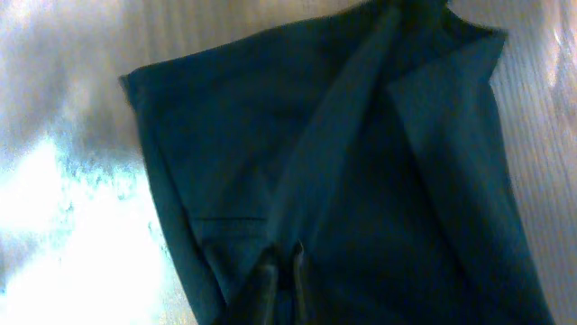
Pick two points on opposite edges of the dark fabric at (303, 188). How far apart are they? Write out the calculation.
Actual span: about 15.4 cm
Edges: (158, 212), (504, 155)
Apparent span = sqrt((504 - 158)^2 + (212 - 155)^2) = 351 px
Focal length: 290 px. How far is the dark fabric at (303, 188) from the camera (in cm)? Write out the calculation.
Distance from the camera = focal length * actual span / apparent span = 290 * 15.4 / 351 = 12.7 cm
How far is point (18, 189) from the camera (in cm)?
12.1
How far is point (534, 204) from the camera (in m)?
0.14
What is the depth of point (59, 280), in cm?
12.2
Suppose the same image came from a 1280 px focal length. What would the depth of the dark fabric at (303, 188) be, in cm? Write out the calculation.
Distance from the camera = focal length * actual span / apparent span = 1280 * 15.4 / 351 = 56.2 cm
